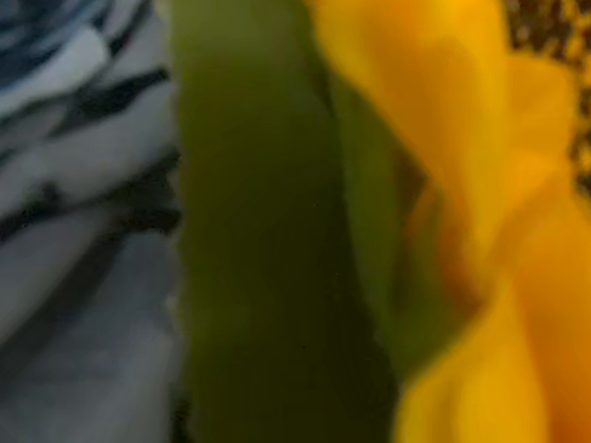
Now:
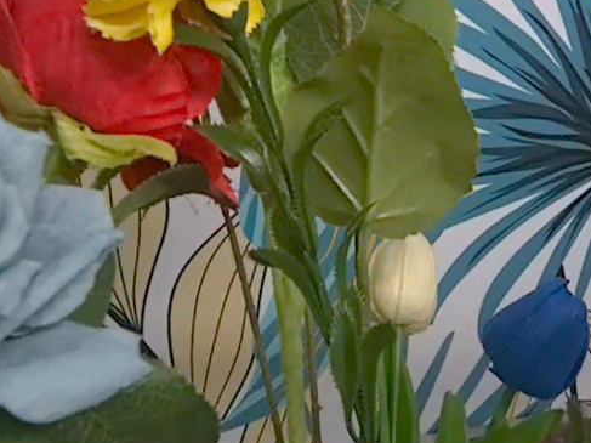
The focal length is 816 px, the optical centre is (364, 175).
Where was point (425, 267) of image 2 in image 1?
out of view
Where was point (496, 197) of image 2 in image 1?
out of view
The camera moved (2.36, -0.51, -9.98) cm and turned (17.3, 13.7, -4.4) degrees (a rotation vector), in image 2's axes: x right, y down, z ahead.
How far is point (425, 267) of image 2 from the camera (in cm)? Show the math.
In image 1: out of view, so can't triangulate
Estimated depth ≈ 36.8 cm
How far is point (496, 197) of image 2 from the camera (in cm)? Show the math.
In image 1: out of view, so can't triangulate
Estimated depth ≈ 78.6 cm
